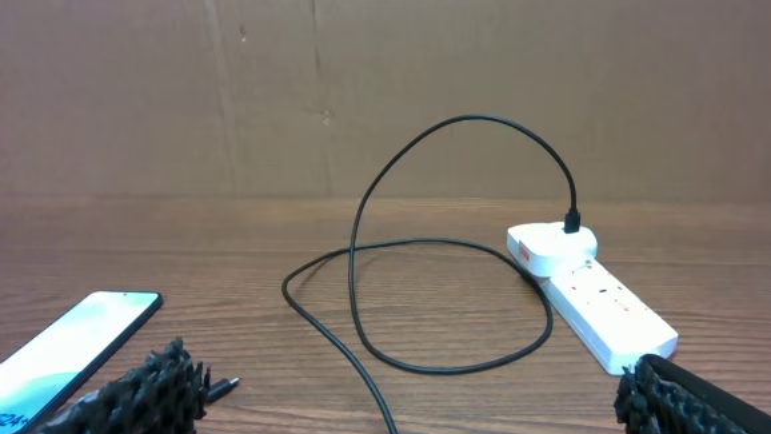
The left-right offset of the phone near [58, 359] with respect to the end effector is 29.2cm left.
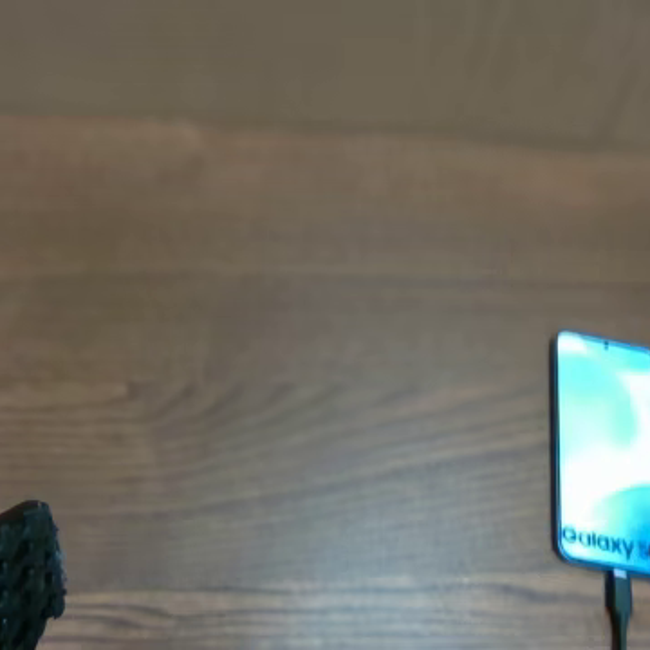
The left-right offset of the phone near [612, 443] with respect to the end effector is 17.3cm right.
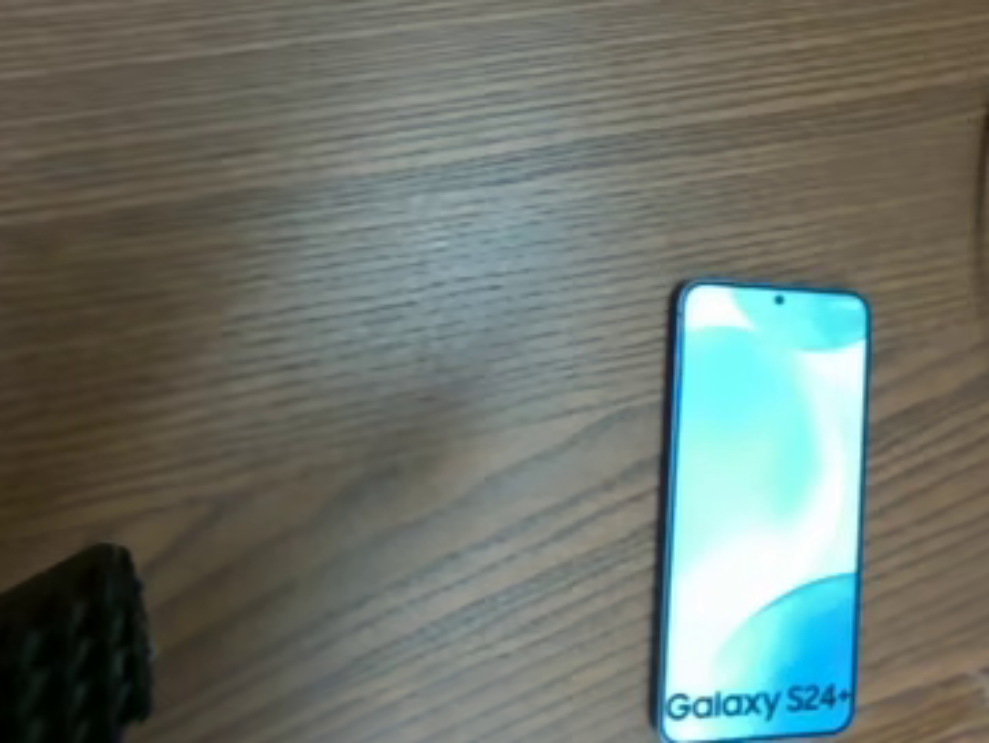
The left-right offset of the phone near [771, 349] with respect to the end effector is 6.9cm right.
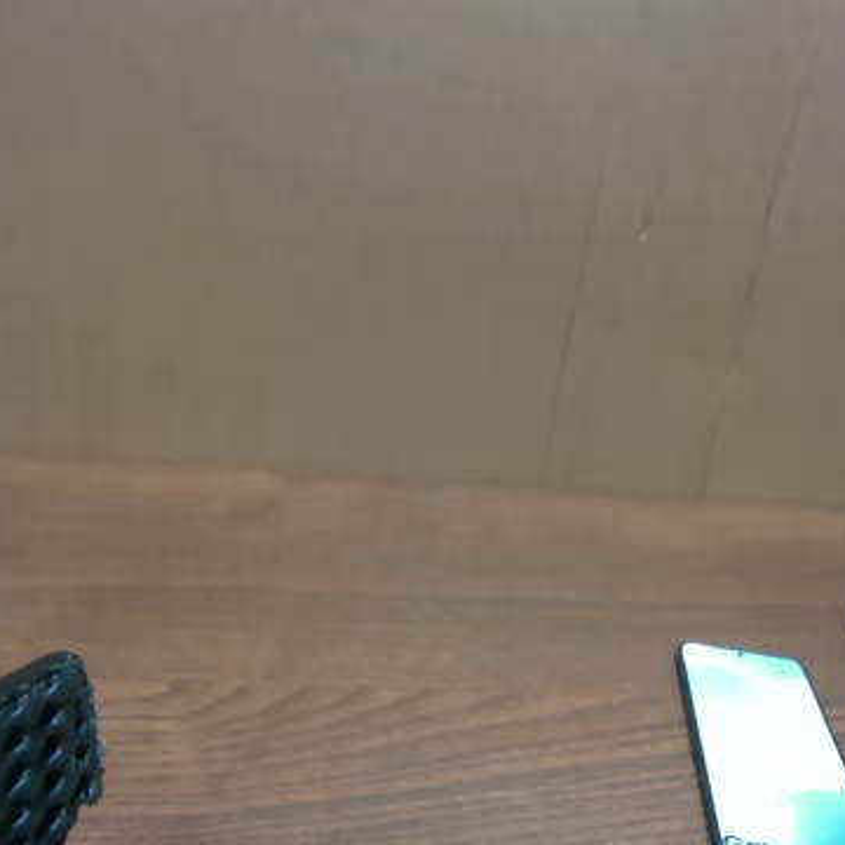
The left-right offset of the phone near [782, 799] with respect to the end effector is 15.0cm right.
